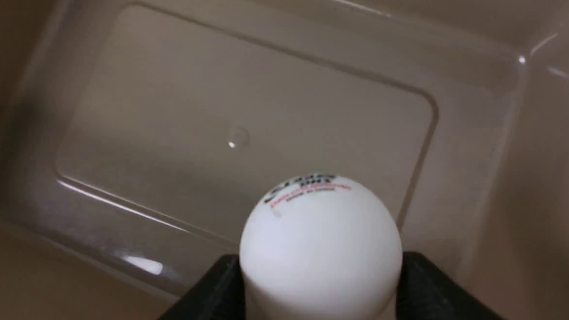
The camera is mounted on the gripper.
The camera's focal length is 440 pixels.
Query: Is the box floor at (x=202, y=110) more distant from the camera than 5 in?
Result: Yes
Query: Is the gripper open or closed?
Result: Partly open, closed around an object
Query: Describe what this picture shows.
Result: Dark gripper fingers are around a white ball with dark and red printing, above the bottom of a brownish plastic container.
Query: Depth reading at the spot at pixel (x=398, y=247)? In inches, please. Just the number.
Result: 4.1
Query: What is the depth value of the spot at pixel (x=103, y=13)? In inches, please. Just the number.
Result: 9.8
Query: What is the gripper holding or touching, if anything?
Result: A white ball with printed text
